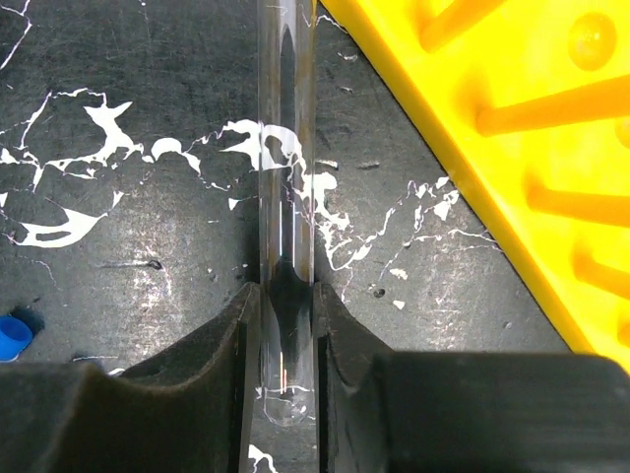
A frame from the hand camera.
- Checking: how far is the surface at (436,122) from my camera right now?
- 14 cm
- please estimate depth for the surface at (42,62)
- 13 cm
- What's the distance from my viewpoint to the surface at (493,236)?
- 16 cm
